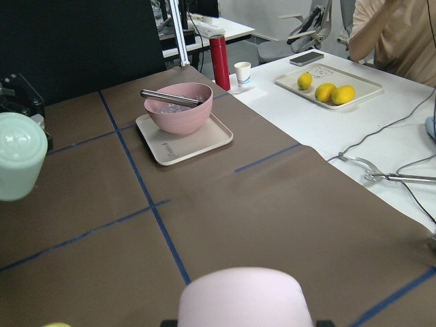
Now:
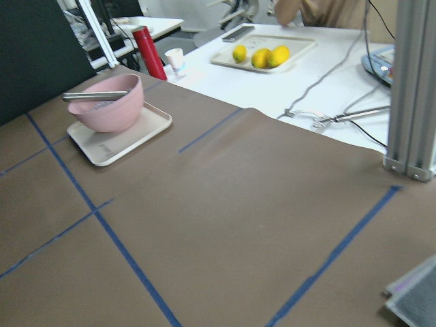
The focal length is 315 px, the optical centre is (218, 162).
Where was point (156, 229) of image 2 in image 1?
[205, 241]
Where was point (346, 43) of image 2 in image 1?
[413, 98]
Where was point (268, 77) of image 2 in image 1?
[328, 113]
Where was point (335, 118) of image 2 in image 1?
[387, 176]
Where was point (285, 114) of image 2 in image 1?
[339, 156]
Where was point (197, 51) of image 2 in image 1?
[264, 67]
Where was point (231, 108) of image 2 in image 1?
[290, 141]
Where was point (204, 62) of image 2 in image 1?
[268, 80]
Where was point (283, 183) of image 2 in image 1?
[329, 232]
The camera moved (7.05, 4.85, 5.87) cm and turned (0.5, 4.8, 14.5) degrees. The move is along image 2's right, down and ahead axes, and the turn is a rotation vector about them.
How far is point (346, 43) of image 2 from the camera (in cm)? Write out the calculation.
Same point in image 1: (413, 98)
Lens distortion: small
With the camera's turn undone = (413, 98) rotated by (-0.5, -4.8, -14.5) degrees = (358, 62)
Shift in y = 62 − 43 = 19 px
Pixels from centre = 62 − 162 = -100 px
Depth = (focal length × move down − pixels from centre × move ahead) / shift = (315 × 4.85 − (-100) × 5.87) / 19 = (1527.75 − (-587)) / 19 = 2114.75 / 19 = 111.3 cm
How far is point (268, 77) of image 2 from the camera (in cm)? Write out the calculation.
Same point in image 1: (328, 113)
Lens distortion: small
With the camera's turn undone = (328, 113) rotated by (-0.5, -4.8, -14.5) degrees = (284, 95)
Shift in y = 95 − 77 = 18 px
Pixels from centre = 95 − 162 = -67 px
Depth = (focal length × move down − pixels from centre × move ahead) / shift = (315 × 4.85 − (-67) × 5.87) / 18 = (1527.75 − (-393.29)) / 18 = 1921.04 / 18 = 106.7 cm
